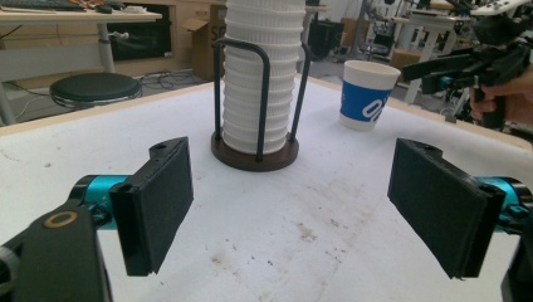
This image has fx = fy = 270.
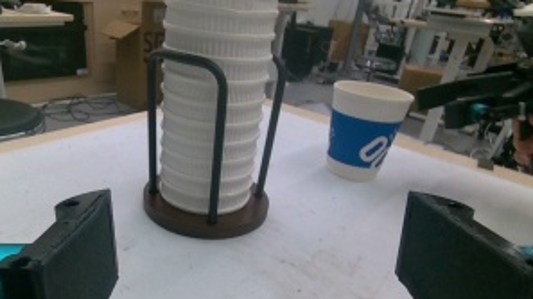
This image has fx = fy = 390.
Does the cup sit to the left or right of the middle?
Right.
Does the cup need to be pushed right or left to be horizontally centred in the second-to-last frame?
Left.
